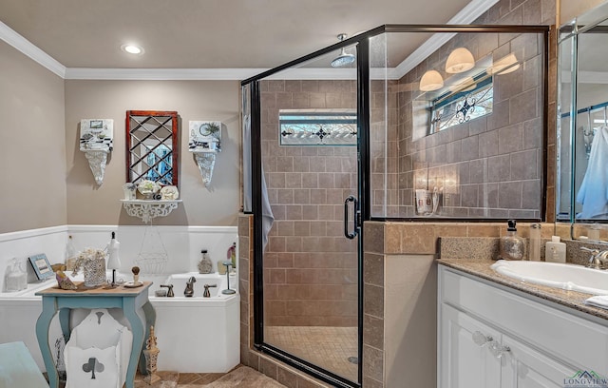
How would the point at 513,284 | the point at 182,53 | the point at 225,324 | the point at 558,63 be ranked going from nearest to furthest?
the point at 513,284, the point at 558,63, the point at 225,324, the point at 182,53

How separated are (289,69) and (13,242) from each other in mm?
2466

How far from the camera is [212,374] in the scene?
223cm

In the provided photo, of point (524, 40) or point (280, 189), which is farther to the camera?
point (280, 189)

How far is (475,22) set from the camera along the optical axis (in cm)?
211

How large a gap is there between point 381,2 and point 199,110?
1913 millimetres

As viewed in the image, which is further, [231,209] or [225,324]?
[231,209]

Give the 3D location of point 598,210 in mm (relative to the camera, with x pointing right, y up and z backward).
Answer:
(1296, -73, -1397)

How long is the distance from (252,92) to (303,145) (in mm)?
603

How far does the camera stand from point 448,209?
5.69ft

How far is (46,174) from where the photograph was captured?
2.80 m

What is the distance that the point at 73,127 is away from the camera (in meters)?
3.06

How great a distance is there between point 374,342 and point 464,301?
0.52 meters

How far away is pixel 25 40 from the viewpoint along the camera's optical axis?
2.47 m

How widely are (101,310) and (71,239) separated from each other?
4.67ft

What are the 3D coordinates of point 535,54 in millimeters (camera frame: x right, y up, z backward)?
(1207, 726, -1654)

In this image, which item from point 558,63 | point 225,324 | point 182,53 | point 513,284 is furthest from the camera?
point 182,53

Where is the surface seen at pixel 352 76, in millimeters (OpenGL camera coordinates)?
(312, 749, -2025)

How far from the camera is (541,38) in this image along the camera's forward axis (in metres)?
1.63

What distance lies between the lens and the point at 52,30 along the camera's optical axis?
234 centimetres

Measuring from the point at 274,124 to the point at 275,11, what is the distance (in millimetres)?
803

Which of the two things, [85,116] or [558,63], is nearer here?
[558,63]

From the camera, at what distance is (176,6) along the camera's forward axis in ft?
6.70
